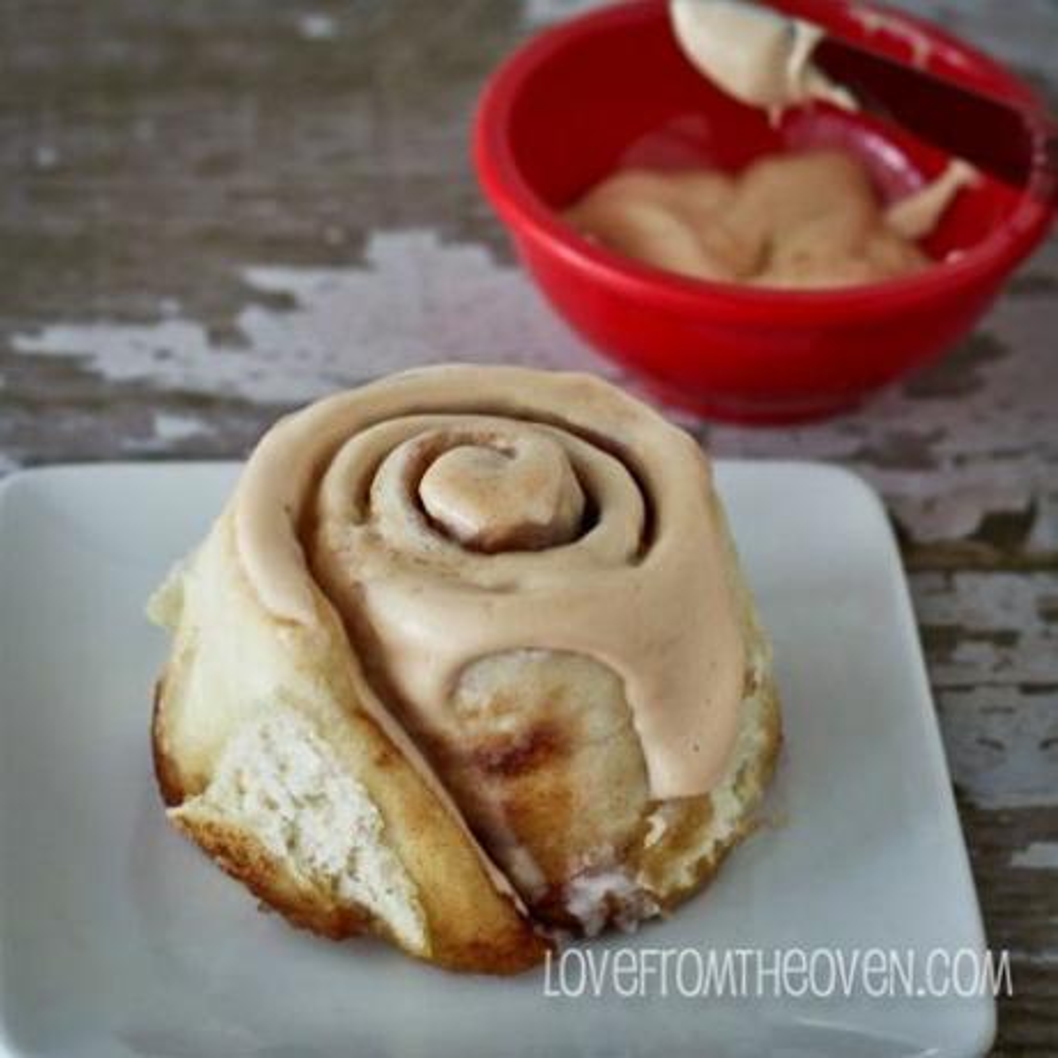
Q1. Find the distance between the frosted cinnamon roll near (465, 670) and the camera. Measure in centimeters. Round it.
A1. Around 42 cm.

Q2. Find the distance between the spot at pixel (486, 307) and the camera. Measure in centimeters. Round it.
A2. Around 58 cm.

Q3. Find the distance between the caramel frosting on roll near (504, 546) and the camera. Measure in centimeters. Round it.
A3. Around 43 cm.

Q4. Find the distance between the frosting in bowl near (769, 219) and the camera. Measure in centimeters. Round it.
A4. Around 56 cm.

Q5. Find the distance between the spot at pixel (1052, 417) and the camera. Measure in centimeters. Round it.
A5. Around 56 cm.

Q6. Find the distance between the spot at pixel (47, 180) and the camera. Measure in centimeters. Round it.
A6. Around 61 cm.

